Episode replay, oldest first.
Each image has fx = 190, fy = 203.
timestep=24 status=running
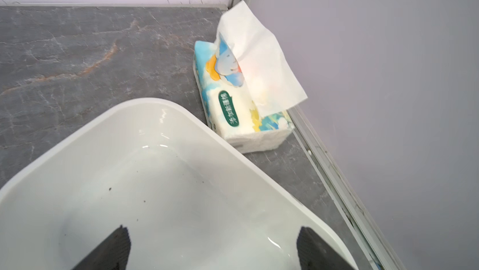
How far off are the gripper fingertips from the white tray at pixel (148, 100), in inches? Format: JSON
{"estimate_in": 5.0}
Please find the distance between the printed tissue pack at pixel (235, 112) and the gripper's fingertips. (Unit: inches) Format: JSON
{"estimate_in": 5.2}
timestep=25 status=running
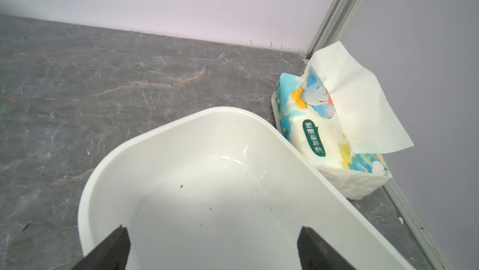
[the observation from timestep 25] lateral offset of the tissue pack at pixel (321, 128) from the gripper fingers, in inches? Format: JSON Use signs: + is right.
{"right_in": 4.5}
